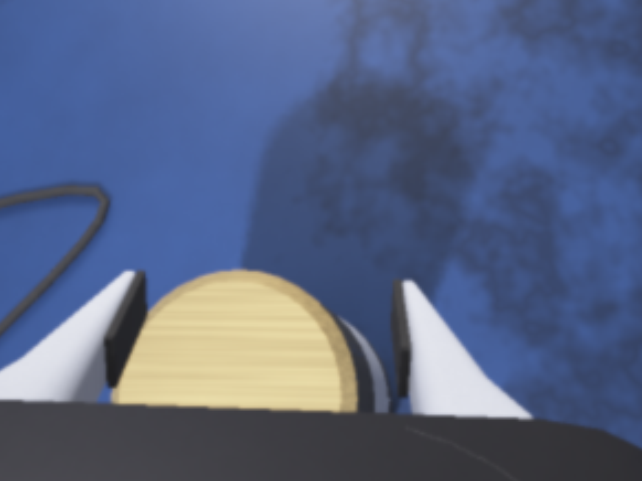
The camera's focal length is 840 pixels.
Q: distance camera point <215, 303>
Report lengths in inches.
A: about 10.0 inches
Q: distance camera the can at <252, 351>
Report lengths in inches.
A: about 9.8 inches
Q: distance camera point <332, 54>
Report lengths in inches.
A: about 15.1 inches
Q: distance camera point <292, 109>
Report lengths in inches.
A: about 15.0 inches
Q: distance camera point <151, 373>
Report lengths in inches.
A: about 10.0 inches
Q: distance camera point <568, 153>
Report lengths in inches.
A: about 14.0 inches
